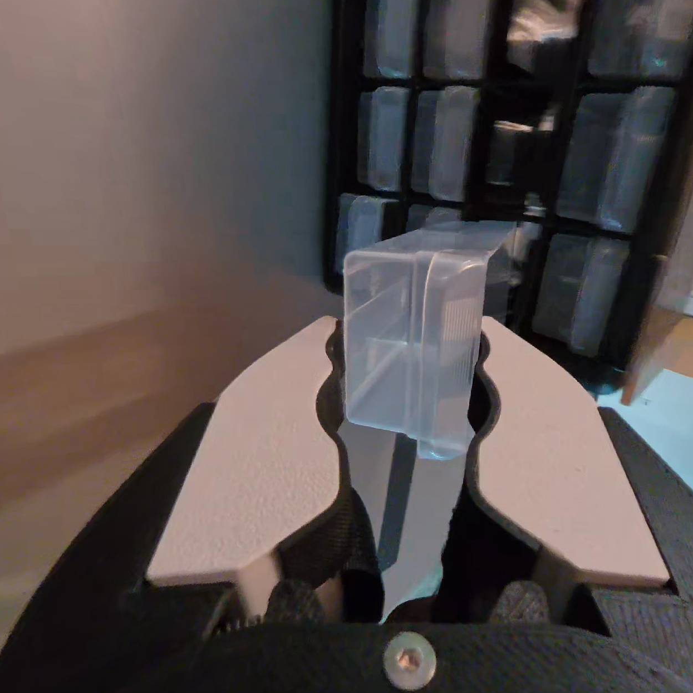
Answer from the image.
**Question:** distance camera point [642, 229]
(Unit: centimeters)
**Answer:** around 17.3cm

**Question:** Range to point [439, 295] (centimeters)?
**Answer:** around 11.0cm

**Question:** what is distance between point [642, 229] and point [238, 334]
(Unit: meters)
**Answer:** around 0.235m

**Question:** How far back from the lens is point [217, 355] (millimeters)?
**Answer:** around 297mm

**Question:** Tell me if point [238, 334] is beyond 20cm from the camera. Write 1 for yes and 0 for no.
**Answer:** 1

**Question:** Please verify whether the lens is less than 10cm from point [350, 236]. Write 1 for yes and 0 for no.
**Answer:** 0

